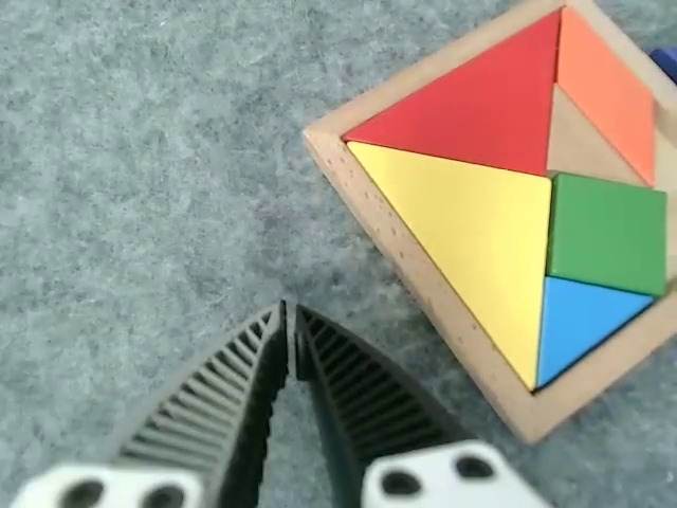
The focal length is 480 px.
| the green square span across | 36 millimetres |
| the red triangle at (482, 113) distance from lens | 165 millimetres |
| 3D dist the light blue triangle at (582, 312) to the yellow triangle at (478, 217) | 42 millimetres |
